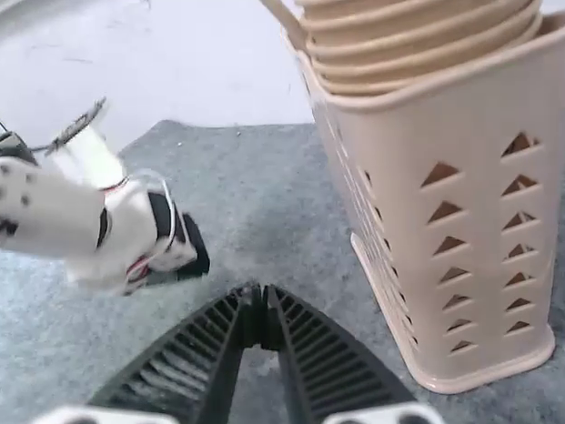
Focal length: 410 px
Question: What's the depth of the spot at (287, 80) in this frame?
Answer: Maybe 48.3cm.

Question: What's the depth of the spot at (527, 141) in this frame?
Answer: Maybe 12.9cm.

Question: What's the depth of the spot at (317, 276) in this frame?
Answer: Maybe 28.2cm.

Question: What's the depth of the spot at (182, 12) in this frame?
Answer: Maybe 50.1cm.

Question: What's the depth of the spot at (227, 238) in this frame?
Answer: Maybe 34.9cm.

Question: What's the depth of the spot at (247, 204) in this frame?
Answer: Maybe 38.0cm.

